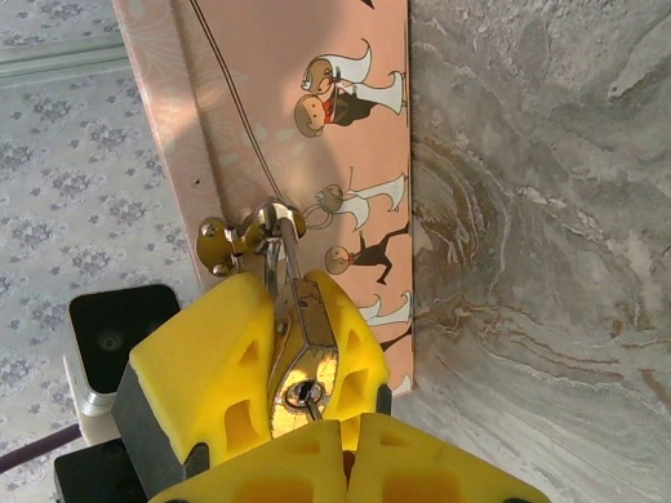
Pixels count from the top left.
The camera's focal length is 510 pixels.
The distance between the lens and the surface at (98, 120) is 0.74 metres.
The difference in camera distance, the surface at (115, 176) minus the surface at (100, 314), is 0.55 metres.
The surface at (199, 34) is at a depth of 0.13 metres.
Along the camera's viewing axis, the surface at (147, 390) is 0.12 metres out.
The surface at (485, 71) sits 0.13 metres from the camera.
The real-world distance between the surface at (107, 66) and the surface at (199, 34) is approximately 0.72 metres.
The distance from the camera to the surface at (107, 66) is 0.75 metres.
